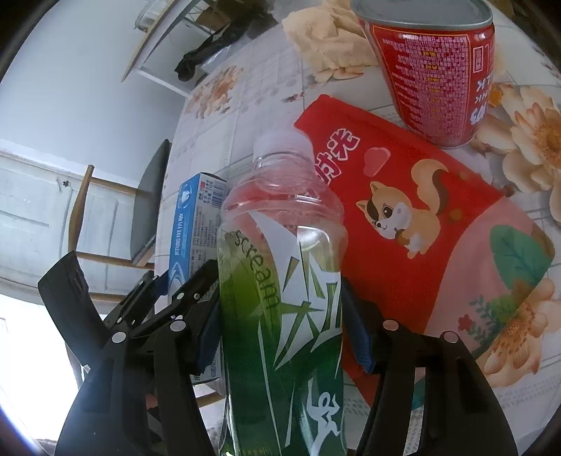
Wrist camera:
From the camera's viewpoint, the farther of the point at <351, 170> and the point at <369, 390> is the point at <351, 170>.
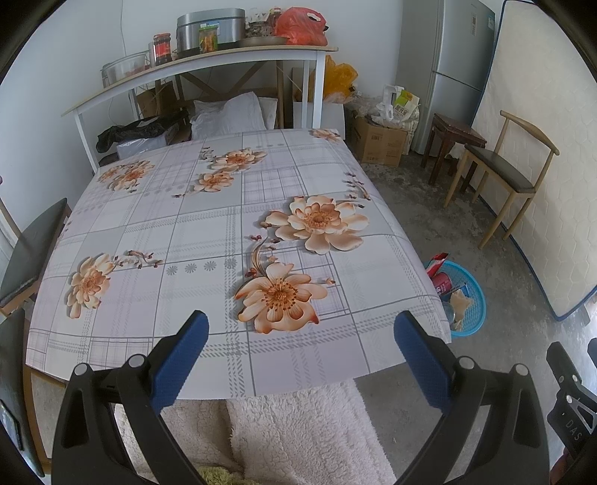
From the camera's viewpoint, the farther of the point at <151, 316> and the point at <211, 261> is the point at <211, 261>.
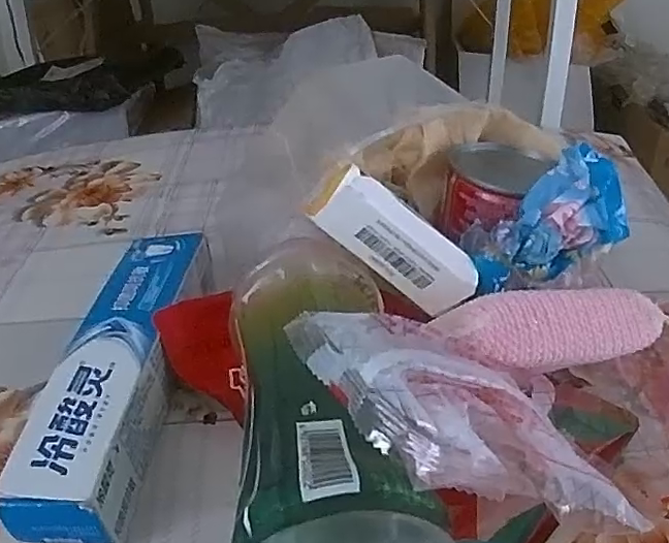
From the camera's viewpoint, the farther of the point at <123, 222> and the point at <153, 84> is the point at <153, 84>.
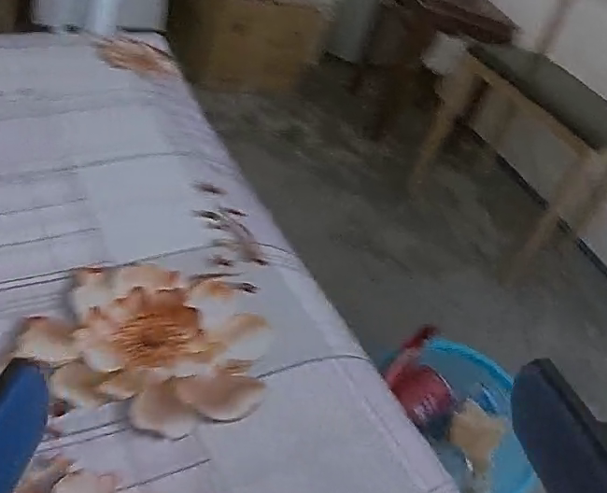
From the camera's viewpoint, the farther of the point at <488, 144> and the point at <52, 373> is the point at <488, 144>.
